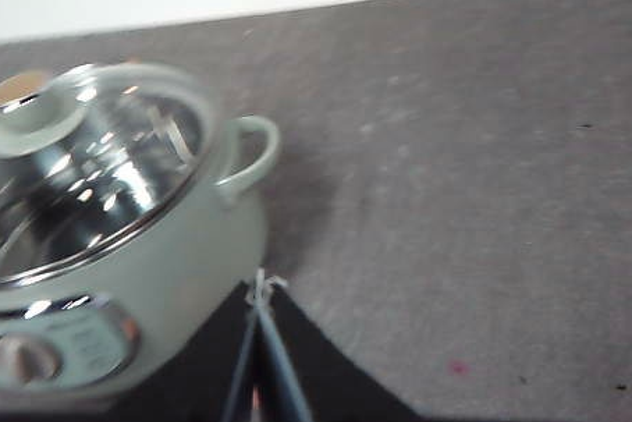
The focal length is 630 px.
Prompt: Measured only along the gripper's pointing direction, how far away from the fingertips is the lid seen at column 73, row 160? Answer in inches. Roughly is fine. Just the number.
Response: 15

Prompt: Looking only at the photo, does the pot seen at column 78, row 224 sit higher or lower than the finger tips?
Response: Higher.

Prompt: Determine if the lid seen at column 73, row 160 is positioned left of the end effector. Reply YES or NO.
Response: YES.

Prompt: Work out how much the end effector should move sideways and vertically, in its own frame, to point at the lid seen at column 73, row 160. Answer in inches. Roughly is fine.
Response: 6 to the left, 4 down

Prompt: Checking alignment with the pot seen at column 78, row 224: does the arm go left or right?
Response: left

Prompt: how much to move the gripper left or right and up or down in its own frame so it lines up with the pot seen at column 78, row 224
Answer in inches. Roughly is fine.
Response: 6 to the left, 6 down

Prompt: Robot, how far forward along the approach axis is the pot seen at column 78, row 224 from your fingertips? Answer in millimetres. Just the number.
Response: 367

